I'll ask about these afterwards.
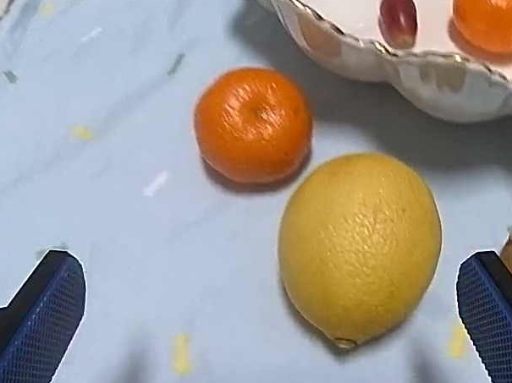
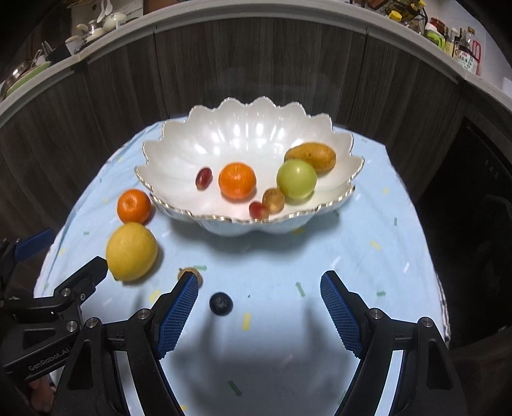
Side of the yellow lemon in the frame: left.
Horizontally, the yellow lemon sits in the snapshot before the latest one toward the right.
